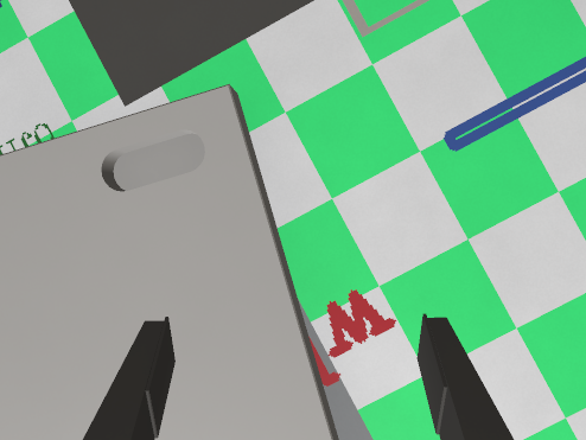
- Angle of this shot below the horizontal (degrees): 86
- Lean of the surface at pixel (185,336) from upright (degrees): 90
